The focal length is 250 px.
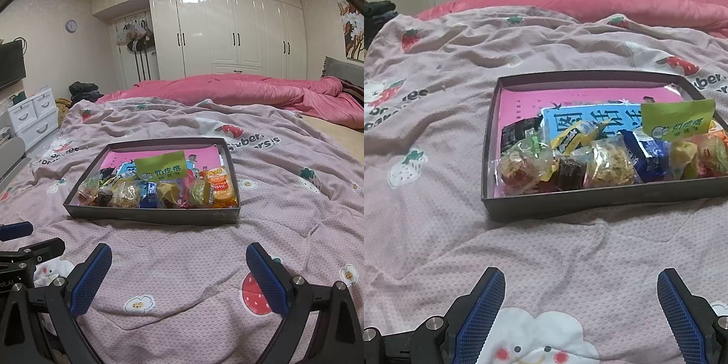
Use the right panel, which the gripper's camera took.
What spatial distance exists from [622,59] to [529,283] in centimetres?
43.4

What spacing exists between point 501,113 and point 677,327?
0.317 metres

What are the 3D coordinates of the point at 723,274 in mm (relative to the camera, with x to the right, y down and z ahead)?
(159, 83, 177)

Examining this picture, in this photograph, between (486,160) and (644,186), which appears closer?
(644,186)

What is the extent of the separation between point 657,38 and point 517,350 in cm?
67.1

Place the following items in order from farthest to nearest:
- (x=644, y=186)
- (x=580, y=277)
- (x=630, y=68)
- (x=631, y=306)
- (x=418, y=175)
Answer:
(x=630, y=68) → (x=418, y=175) → (x=644, y=186) → (x=580, y=277) → (x=631, y=306)

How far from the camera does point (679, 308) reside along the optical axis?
0.077 metres

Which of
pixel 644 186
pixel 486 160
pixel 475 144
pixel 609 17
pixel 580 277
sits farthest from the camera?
pixel 609 17

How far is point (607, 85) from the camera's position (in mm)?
372

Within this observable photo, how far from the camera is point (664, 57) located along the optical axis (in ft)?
1.337

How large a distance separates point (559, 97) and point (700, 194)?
236 millimetres

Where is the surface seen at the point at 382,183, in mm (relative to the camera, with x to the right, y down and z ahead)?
(-208, -3, 270)

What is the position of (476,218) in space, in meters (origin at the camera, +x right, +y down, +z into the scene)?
(-0.065, 0.033, 0.227)

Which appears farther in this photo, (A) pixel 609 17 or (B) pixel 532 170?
(A) pixel 609 17

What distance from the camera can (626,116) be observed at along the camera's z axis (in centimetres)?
32.3

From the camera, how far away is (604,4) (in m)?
0.603

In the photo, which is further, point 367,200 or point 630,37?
point 630,37

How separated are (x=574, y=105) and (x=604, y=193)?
0.176 m

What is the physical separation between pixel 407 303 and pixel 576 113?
296 millimetres

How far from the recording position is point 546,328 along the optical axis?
0.542ft

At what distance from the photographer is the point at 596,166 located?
23.0 cm

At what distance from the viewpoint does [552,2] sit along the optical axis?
594 millimetres

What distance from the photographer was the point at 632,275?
189 mm
